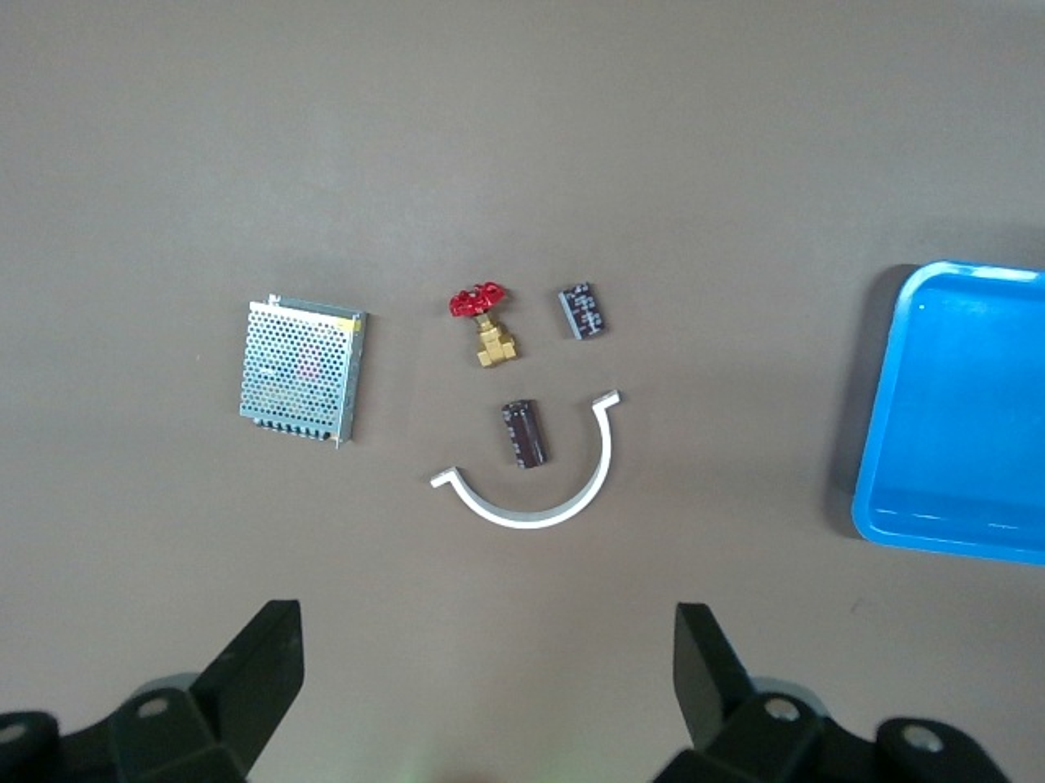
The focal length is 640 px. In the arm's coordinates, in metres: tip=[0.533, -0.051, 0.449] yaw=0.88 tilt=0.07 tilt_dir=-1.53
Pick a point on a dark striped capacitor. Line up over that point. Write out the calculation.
Dark striped capacitor: pixel (520, 415)
Spot straight below the gripper: (542, 398)
Gap right in the picture ≈ -0.020 m
Gap up in the picture ≈ -0.012 m
Picture right, in the arm's axes = (cos(yaw), sin(yaw)) = (cos(0.88), sin(0.88)) = (0.637, 0.771)
Picture up, in the arm's axes = (-sin(yaw), cos(yaw)) = (-0.771, 0.637)
Move = gap right · picture right + gap up · picture up = -0.020 · (0.637, 0.771) + (-0.012) · (-0.771, 0.637) = (-0.003, -0.023) m
Target = tip + move = (0.533, -0.051) + (-0.003, -0.023) = (0.530, -0.074) m
Length of the move = √((-0.003)² + (-0.023)²) = 0.023 m
Already lined up (within 0.02 m)? 0.023 ≥ 0.02, so no
